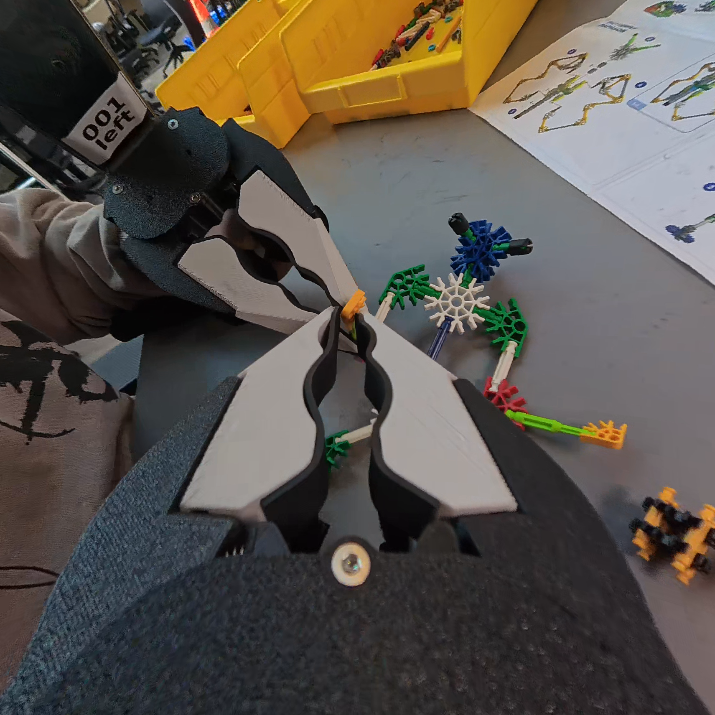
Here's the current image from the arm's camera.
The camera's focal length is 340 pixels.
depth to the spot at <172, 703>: 4cm.
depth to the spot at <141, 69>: 436cm.
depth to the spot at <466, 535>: 6cm.
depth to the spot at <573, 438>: 17cm.
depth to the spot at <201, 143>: 17cm.
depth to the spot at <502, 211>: 25cm.
